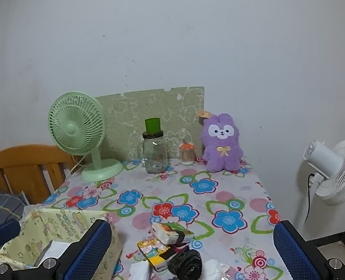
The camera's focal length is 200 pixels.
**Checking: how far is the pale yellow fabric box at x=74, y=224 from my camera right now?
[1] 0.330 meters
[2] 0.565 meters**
1

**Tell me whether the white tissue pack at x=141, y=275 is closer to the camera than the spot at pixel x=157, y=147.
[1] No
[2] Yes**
2

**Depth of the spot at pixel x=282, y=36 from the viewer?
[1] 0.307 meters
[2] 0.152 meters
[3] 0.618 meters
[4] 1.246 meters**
3

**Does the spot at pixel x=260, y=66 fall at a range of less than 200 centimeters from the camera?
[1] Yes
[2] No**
1

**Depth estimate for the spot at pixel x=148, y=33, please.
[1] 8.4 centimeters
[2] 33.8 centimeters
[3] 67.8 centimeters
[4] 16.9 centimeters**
3

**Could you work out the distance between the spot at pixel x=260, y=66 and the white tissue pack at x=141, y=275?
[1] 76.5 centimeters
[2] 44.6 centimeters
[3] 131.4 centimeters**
1

